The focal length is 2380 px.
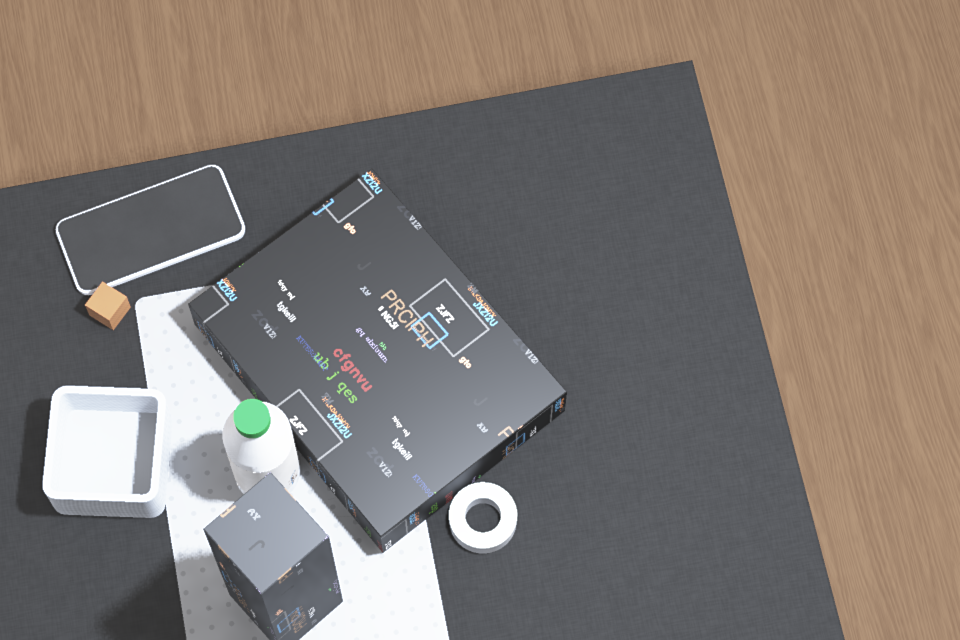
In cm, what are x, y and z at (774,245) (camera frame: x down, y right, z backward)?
(-9.9, 39.2, -316.7)

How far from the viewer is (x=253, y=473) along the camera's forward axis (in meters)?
2.002

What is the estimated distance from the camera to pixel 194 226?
2.170 m

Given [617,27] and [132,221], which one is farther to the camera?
[617,27]

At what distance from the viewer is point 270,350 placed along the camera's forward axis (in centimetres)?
207.7

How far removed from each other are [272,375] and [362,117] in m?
1.206

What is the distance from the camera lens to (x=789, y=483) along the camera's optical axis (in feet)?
6.877

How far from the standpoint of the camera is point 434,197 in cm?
219.0

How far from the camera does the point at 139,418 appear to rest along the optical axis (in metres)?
2.110

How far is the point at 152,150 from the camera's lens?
321.3 cm

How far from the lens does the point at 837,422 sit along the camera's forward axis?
308.2 centimetres

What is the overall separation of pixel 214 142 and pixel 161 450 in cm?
122.2

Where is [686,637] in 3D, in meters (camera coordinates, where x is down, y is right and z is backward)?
(0.273, 0.178, -2.048)

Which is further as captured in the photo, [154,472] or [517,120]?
[517,120]

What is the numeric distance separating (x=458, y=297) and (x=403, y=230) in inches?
3.16

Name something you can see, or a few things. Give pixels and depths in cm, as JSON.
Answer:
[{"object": "box", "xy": [275, 561], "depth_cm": 184.5}, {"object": "bin", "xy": [108, 452], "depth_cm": 209.9}]

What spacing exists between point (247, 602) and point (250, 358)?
225mm

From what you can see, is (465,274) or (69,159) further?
(69,159)
